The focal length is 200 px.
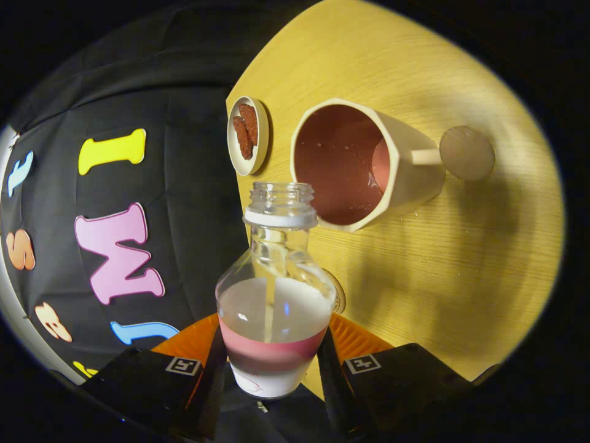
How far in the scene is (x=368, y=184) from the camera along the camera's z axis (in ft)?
0.625

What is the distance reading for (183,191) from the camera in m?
0.595

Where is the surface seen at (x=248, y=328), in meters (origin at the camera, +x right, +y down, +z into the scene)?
(-0.020, 0.056, 0.079)

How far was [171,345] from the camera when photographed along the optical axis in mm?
73

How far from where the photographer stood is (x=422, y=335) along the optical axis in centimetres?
17.1

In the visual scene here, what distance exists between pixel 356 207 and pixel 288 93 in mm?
290

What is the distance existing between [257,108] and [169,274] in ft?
1.981

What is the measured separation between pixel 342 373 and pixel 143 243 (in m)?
0.679

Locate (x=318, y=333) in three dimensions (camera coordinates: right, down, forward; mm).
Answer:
(13, 65, 88)

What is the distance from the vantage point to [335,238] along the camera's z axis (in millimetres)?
290

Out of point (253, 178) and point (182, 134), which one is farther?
point (182, 134)

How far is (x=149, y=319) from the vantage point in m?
0.479

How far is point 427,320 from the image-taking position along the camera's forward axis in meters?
0.169

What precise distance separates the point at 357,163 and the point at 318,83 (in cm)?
18.3

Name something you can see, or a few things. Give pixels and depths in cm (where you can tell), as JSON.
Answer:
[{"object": "cup", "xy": [369, 167], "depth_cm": 18.9}, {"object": "bottle", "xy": [275, 295], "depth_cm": 8.2}, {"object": "table", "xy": [460, 258]}]

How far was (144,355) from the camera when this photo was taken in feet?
0.171

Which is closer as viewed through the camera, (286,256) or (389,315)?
(286,256)

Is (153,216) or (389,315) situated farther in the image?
(153,216)
